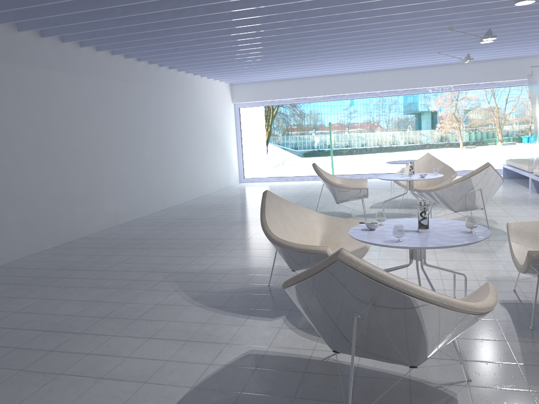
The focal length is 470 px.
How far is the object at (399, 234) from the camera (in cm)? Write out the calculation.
Edges: (398, 224), (398, 242)
Physical span ≈ 9.8 cm
Span in the image = 242 − 224 = 18 px
Distance = focal length × physical span ÷ span in the image = 470 × 9.8 ÷ 18 = 255.9 cm
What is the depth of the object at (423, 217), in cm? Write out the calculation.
Edges: (423, 201), (423, 230)
Physical span ≈ 17.5 cm
Span in the image = 230 − 201 = 29 px
Distance = focal length × physical span ÷ span in the image = 470 × 17.5 ÷ 29 = 283.6 cm
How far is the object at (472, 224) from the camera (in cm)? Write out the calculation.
Edges: (471, 216), (471, 233)
Physical span ≈ 9.9 cm
Span in the image = 233 − 216 = 17 px
Distance = focal length × physical span ÷ span in the image = 470 × 9.9 ÷ 17 = 273.7 cm
